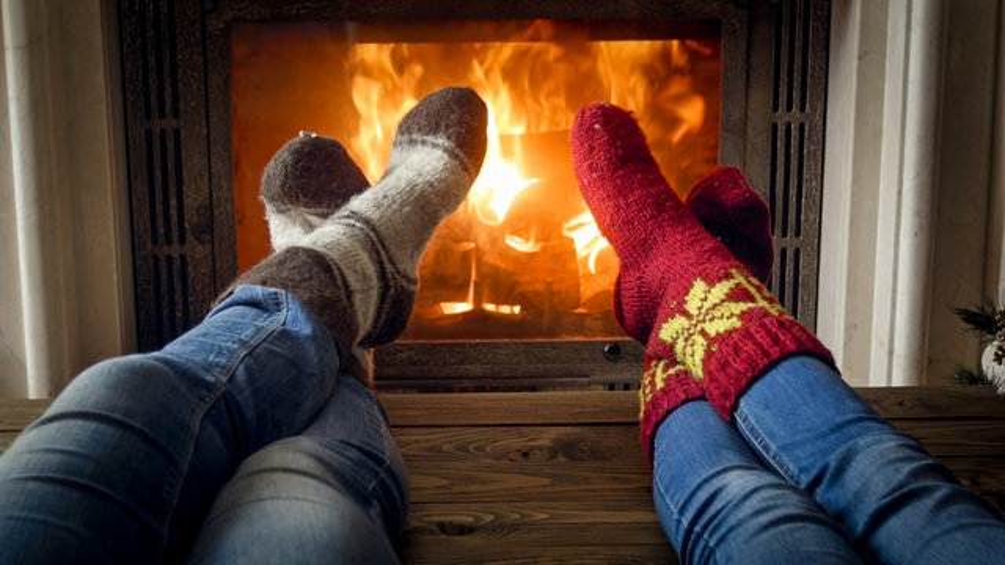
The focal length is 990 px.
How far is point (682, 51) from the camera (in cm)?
137.3
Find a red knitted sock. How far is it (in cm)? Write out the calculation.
Location: (676, 280)
Opposite edges: (584, 110), (738, 393)
Apparent size = √((738 - 584)² + (393 - 110)²) = 322 px
True size ≈ 29.6 cm
Distance = focal length · true size / apparent size = 990 · 29.6 / 322 = 91.0 cm
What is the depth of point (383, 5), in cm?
133.9
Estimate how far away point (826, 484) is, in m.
0.654
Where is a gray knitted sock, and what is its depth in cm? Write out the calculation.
Location: (385, 229)
Opposite edges: (322, 320), (476, 94)
Apparent size = √((476 - 322)² + (320 - 94)²) = 273 px
True size ≈ 27.4 cm
Distance = focal length · true size / apparent size = 990 · 27.4 / 273 = 99.4 cm
